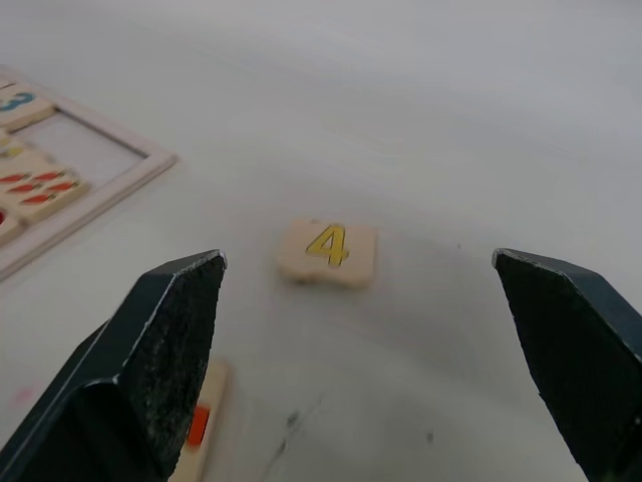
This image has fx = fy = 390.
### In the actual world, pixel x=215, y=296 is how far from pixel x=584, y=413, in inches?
3.1 in

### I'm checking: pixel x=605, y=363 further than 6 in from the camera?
No

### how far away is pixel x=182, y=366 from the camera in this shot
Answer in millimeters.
73 mm

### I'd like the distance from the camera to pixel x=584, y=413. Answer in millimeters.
67 mm

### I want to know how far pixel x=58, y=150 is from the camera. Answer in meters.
0.193 m

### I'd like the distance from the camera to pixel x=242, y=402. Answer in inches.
4.6 in

